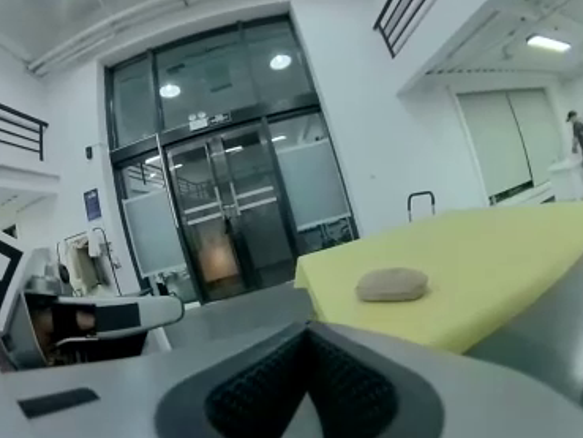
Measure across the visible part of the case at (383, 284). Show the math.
Real span ≈ 15.2 cm
Endpoints: (357, 284), (427, 284)
Span in the image = 427 - 357 = 70 px
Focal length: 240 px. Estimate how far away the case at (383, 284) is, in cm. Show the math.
Depth = focal length · real span / span in the image = 240 · 15.2 / 70 = 52.1 cm
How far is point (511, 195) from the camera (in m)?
3.635
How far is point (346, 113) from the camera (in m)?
3.366
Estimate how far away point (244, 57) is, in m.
3.601
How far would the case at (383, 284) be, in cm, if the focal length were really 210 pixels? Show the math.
Depth = focal length · real span / span in the image = 210 · 15.2 / 70 = 45.6 cm
